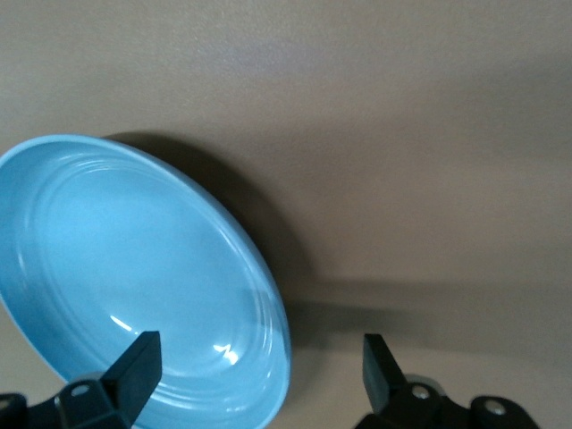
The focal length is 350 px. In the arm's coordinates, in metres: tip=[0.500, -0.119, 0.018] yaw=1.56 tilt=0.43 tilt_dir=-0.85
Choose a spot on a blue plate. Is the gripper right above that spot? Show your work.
Blue plate: pixel (135, 267)
Spot straight below the gripper: (272, 328)
Gap right in the image ~ -0.087 m
Gap up in the image ~ 0.015 m
Image right, in the arm's axes = (cos(yaw), sin(yaw)) = (cos(1.56), sin(1.56)) = (0.011, 1.000)
Image up, in the arm's axes = (-sin(yaw), cos(yaw)) = (-1.000, 0.011)
Move = gap right * image right + gap up * image up = -0.087 * (0.011, 1.000) + 0.015 * (-1.000, 0.011) = (-0.016, -0.087) m
Goal = tip + move = (0.500, -0.119) + (-0.016, -0.087) = (0.484, -0.206) m
Length of the move = sqrt((-0.016)**2 + (-0.087)**2) = 0.088 m
Lined up (within 0.02 m)? 0.088 >= 0.02, so no
